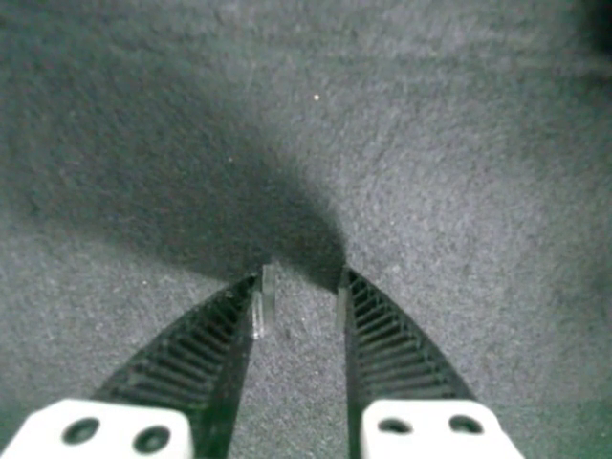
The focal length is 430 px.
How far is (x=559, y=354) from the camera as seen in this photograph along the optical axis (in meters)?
0.132

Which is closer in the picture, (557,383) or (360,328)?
(360,328)

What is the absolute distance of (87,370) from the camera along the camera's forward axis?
0.137 m

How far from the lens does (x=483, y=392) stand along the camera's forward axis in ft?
0.455

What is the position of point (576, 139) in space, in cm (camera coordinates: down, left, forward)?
(-2.0, -6.7, 10.4)

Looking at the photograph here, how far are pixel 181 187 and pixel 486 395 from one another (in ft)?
0.373

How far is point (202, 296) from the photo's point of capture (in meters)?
0.123

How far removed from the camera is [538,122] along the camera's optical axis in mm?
103

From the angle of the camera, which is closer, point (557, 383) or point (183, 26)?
point (183, 26)

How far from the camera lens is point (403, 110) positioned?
4.00 inches

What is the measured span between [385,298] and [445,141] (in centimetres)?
4.1

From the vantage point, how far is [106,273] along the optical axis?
0.121 meters

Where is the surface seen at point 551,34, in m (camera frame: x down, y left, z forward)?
(-0.041, -0.055, 0.095)

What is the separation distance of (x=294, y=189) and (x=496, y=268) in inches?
2.36

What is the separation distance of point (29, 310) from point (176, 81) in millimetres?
82

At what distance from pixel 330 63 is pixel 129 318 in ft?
0.298

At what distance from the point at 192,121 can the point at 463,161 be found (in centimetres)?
6.6

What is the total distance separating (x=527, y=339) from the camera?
130 millimetres

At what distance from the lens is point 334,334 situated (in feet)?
0.427

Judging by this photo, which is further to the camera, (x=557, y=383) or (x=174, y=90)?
(x=557, y=383)

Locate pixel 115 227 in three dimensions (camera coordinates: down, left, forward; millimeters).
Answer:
(1, 48, 115)
